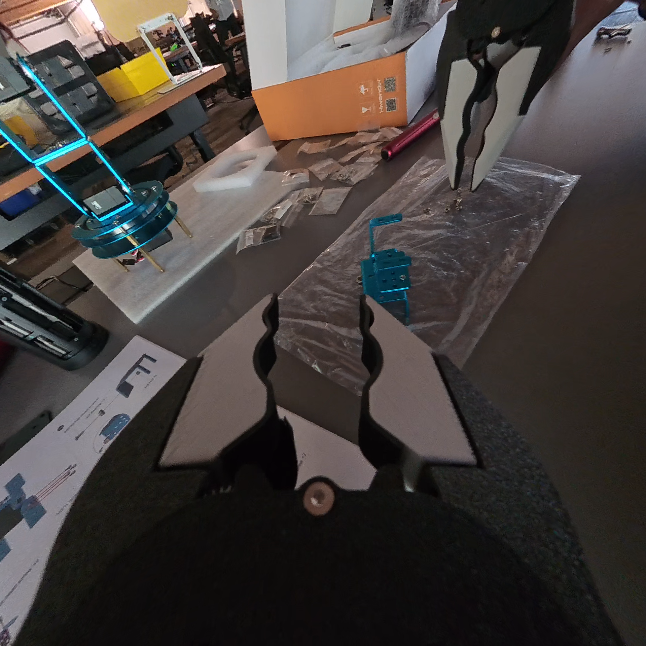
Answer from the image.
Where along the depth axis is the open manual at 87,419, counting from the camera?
About 245 millimetres

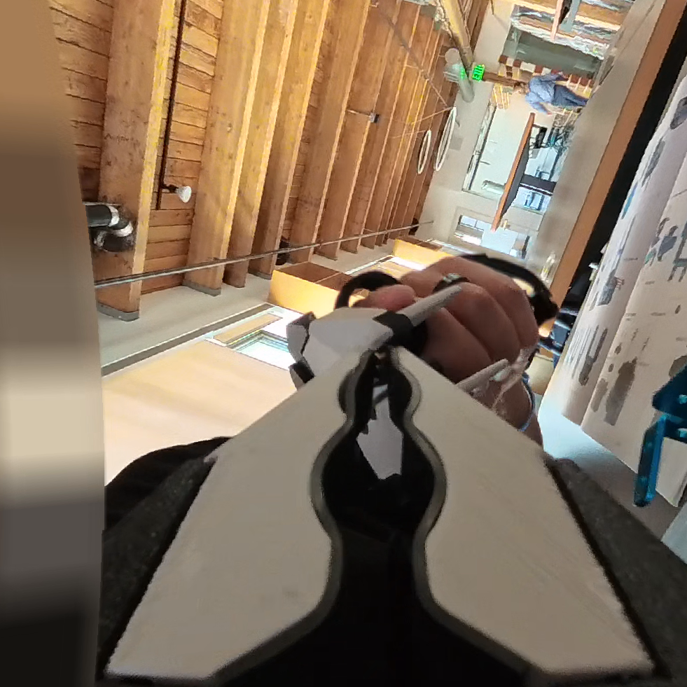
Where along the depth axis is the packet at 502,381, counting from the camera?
About 205 millimetres

